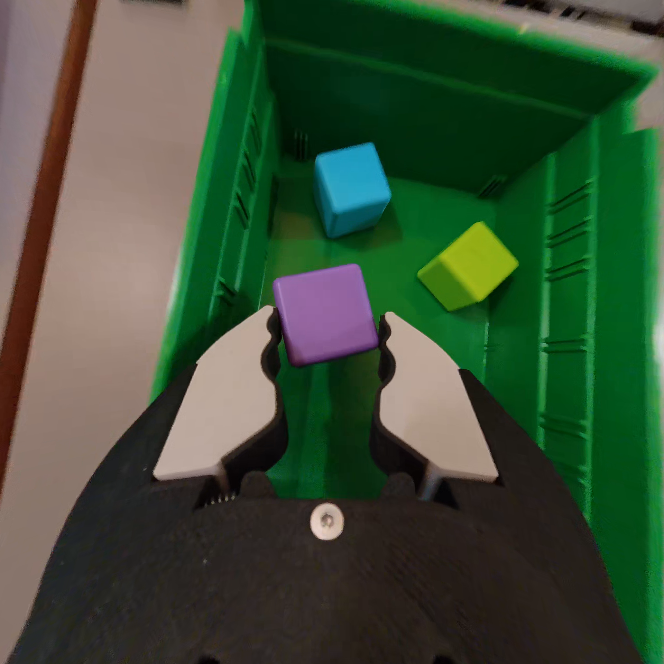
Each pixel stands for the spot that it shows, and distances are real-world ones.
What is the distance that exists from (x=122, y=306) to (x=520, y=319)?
285 millimetres

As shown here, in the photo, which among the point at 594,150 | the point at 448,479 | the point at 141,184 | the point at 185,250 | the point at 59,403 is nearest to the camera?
the point at 448,479

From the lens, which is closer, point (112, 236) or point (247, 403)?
point (247, 403)

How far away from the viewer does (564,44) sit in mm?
138

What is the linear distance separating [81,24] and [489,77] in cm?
32.0

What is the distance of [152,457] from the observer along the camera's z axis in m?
0.06

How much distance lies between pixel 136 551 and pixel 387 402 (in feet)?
0.20

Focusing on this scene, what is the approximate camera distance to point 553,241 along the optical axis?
17.8cm

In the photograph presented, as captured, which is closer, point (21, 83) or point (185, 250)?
point (185, 250)

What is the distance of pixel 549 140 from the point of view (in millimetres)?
182

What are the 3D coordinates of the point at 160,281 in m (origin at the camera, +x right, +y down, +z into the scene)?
(-0.127, -0.038, 0.208)

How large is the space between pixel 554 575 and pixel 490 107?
22.2cm

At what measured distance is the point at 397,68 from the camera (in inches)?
6.18

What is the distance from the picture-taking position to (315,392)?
0.21 metres

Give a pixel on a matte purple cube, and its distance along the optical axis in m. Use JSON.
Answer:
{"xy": [325, 316], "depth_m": 0.123}

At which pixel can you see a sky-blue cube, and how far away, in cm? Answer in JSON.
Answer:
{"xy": [350, 188], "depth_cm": 18.1}

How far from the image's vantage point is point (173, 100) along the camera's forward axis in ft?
0.73

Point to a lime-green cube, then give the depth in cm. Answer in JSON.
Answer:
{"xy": [467, 265], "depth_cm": 18.3}

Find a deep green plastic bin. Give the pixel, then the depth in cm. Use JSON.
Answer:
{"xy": [567, 287], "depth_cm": 16.7}

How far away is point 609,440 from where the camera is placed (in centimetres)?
13.5

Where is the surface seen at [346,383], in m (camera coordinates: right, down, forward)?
(0.011, 0.039, 0.210)
